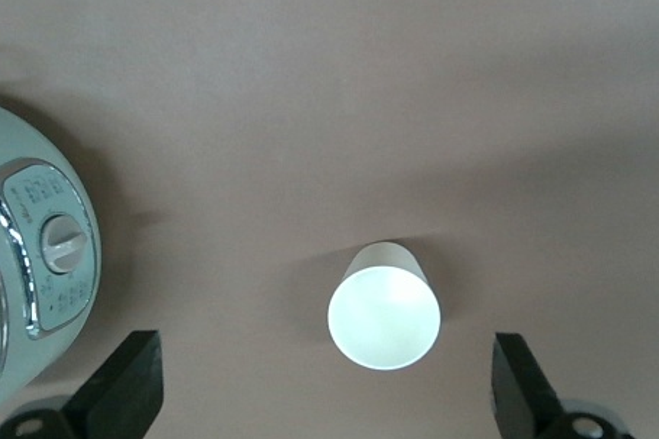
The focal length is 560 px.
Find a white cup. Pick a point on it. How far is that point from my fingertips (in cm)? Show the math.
Where the fingertips would meet: at (327, 363), depth ~ 16.4 cm
White cup: at (384, 315), depth ~ 38.4 cm
Forward = object depth - fingertip depth = 38.4 - 16.4 = 22.0 cm
Right of the fingertips ~ 2.5 cm
Down from the fingertips ~ 5.0 cm
Distance = sqrt(forward**2 + right**2 + down**2) = sqrt(22.0**2 + 2.5**2 + 5.0**2) = 22.7 cm
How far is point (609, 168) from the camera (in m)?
0.44
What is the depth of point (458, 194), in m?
0.45
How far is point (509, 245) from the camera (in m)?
0.46
